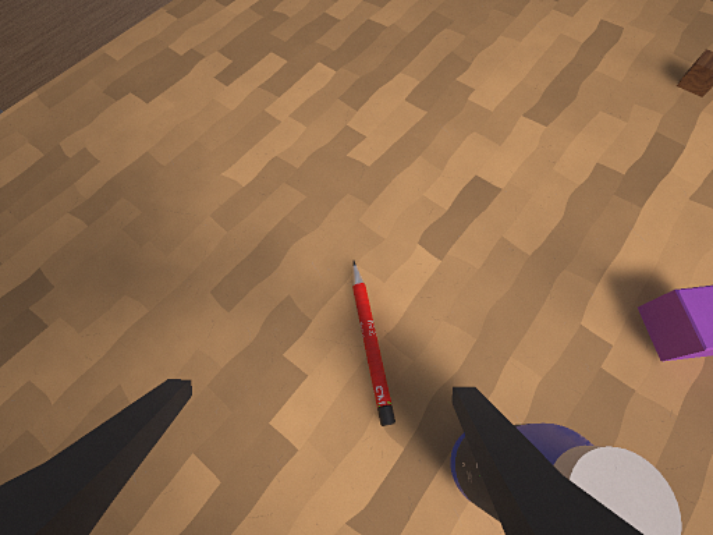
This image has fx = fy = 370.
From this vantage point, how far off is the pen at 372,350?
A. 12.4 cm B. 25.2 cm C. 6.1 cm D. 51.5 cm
B.

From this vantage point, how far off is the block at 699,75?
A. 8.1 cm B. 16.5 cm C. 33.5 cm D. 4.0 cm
C.

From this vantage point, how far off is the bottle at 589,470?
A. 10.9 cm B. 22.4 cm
A.

